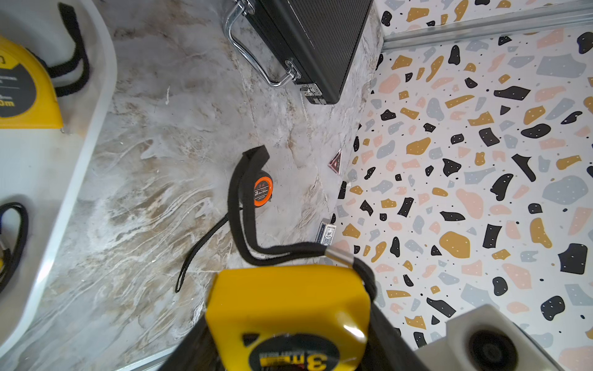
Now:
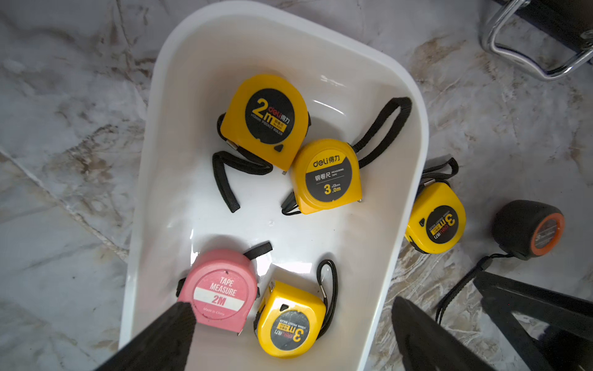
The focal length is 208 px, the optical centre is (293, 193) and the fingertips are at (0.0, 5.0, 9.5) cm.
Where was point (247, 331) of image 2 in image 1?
out of view
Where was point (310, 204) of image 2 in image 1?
out of view
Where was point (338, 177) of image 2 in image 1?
[5, 86]
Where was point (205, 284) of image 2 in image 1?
out of view
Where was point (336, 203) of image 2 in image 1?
[9, 122]
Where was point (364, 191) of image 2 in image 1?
[67, 120]
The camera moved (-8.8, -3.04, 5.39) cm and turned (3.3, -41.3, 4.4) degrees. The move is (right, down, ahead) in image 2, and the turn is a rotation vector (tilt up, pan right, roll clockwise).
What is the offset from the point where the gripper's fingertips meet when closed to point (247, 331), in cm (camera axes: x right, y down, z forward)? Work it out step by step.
Same point in image 1: out of view, so can't triangulate
Depth by eye: about 19.9 cm
Right of the camera: about -4.3 cm
Down from the camera: about 12.3 cm
Offset = (right, down, depth) - fingertips = (-4.3, 12.3, 19.9) - (0.0, 5.0, 9.5) = (-4.3, 7.3, 10.4) cm
Would the fingertips close on that exact spot? no
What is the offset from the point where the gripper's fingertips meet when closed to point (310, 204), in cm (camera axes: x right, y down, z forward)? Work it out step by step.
Same point in image 1: out of view, so can't triangulate
Depth by eye: about 16.8 cm
Right of the camera = (x - centre x) * depth / focal length = (310 - 293) * 16.8 / 208 = 1.4 cm
Down from the camera = (y - centre y) * depth / focal length = (204 - 193) * 16.8 / 208 = 0.9 cm
Offset = (right, down, depth) - fingertips = (1.4, 0.9, 16.8) - (0.0, 5.0, 9.5) = (1.4, -4.1, 7.3) cm
Would the fingertips close on that exact spot? no
